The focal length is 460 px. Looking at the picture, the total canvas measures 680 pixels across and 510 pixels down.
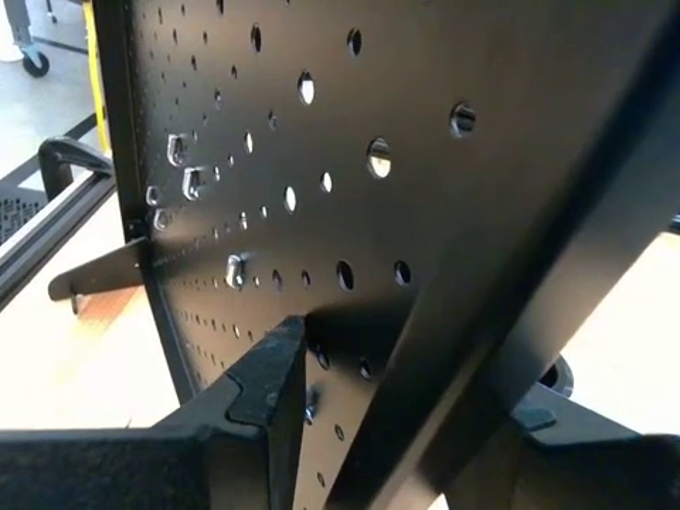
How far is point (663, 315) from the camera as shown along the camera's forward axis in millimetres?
503

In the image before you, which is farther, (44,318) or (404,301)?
(44,318)

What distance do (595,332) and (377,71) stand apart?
0.467m

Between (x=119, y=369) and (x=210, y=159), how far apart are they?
0.720 feet

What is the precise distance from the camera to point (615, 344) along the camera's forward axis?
0.448 meters

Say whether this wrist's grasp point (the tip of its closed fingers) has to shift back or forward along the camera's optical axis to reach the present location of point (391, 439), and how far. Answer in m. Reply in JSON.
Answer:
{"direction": "back", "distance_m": 0.033}

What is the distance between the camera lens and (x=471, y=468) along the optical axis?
7.5 centimetres

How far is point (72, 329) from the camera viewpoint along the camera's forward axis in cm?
33.5

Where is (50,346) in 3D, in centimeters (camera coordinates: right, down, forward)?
(-20.8, 6.6, 32.1)

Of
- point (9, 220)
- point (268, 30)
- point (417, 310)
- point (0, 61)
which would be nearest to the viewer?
point (417, 310)

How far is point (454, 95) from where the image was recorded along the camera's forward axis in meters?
0.061

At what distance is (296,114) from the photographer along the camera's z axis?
4.01 inches

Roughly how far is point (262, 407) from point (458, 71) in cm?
5.2

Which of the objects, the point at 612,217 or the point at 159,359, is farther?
the point at 159,359

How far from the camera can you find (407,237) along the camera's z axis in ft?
0.242

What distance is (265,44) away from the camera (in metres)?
0.110

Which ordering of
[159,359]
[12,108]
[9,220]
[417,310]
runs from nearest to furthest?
[417,310], [159,359], [9,220], [12,108]

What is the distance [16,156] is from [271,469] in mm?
2339

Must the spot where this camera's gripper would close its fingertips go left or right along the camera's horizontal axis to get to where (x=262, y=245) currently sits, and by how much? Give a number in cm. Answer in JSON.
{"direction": "left", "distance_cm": 3.0}

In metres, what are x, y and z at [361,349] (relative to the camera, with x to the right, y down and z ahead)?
(0.004, 0.019, 0.091)

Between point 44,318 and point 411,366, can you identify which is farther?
point 44,318

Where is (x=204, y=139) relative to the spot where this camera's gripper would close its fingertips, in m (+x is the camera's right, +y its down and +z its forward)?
(-0.058, -0.063, 0.059)

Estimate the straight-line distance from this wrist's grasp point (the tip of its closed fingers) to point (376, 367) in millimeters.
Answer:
23

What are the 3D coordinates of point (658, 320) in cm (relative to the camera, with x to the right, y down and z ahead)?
(33.9, 7.0, 49.2)

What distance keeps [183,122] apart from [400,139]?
0.484 ft

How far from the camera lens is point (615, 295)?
511 millimetres

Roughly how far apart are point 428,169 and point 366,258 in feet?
0.078
